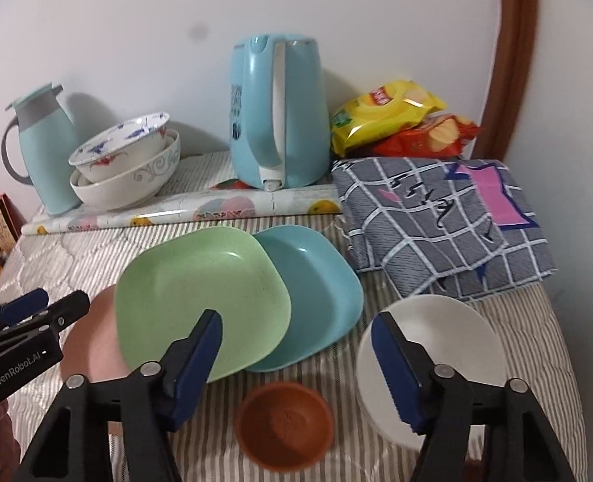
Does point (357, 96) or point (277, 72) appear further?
point (357, 96)

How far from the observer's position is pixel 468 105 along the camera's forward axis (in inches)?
16.70

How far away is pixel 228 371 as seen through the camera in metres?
0.165

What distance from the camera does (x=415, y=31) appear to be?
0.332 m

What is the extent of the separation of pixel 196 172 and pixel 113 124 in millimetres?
216

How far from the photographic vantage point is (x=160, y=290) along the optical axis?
0.234m

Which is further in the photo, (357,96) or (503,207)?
(357,96)

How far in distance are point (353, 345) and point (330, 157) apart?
10.28 inches

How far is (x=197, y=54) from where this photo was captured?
0.352m

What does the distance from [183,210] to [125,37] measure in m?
0.340

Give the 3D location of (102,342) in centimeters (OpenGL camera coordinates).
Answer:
(-20.5, -10.7, -22.4)

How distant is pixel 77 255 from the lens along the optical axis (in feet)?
1.037

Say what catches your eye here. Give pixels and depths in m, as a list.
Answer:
- bowl (438, 342): 0.198 m
- saucer (284, 427): 0.182 m

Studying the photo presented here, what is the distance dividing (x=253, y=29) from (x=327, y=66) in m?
0.136

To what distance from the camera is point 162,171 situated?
34.4cm

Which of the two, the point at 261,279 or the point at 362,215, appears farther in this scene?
the point at 362,215

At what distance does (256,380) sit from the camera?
213 millimetres

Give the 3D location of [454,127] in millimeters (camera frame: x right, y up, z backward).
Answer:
(206, 148, -294)
